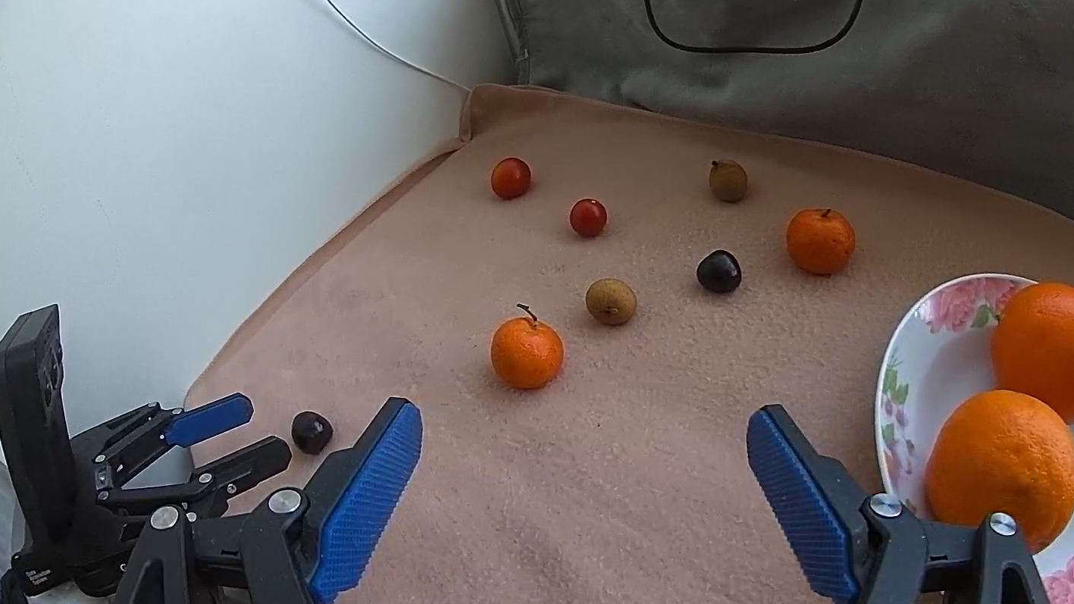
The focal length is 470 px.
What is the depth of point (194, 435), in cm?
18.6
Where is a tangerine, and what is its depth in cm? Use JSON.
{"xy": [526, 352], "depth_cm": 22.4}
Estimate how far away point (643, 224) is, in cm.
31.0
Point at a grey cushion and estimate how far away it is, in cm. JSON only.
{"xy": [881, 30], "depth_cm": 21.8}
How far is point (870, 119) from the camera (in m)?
0.26
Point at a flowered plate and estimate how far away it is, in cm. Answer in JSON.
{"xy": [926, 333], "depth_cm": 17.6}
